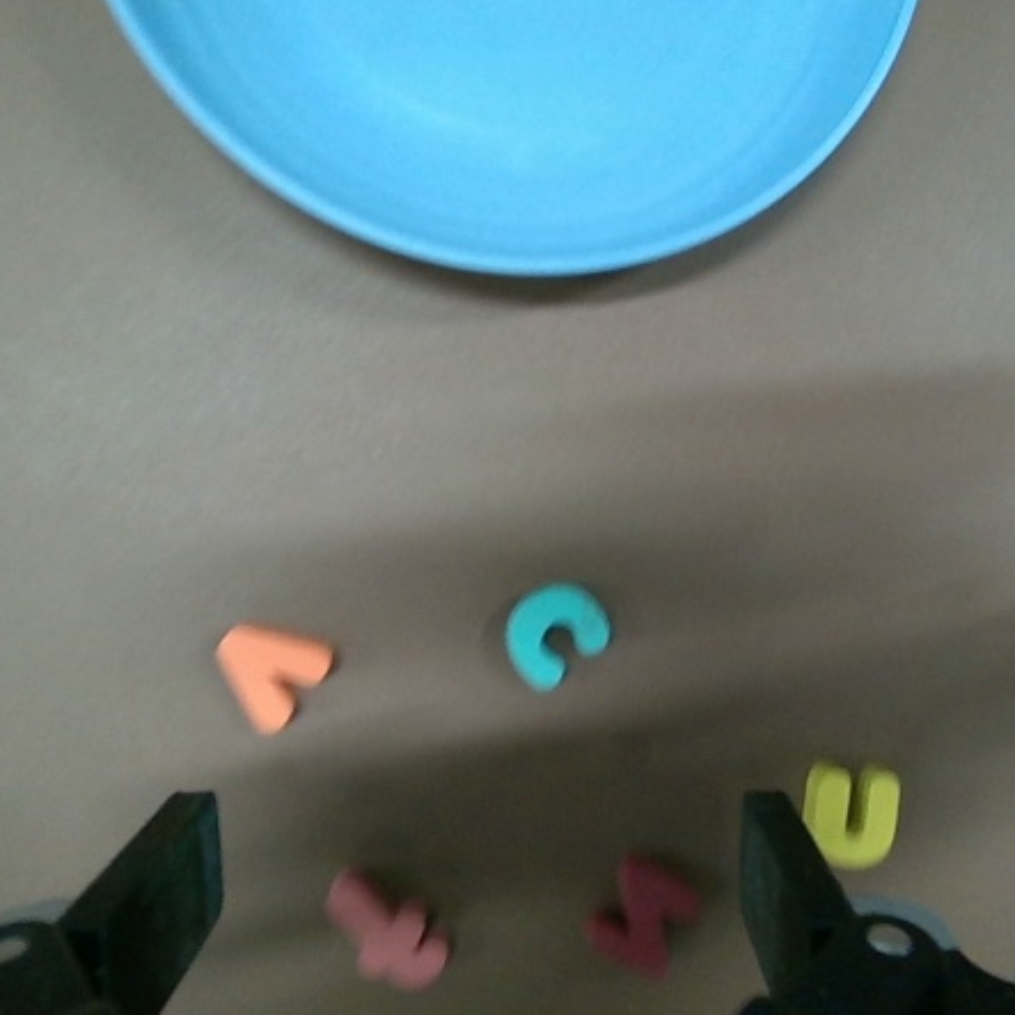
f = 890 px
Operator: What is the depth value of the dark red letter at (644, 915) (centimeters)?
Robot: Roughly 22.4 centimeters.
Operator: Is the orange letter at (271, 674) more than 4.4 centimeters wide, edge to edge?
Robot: no
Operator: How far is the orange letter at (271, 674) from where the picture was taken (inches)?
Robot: Close to 8.3 inches.
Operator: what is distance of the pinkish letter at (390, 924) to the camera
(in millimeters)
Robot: Close to 215 millimeters.
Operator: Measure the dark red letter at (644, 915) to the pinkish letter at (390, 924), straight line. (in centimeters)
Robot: Straight line: 6.4 centimeters.
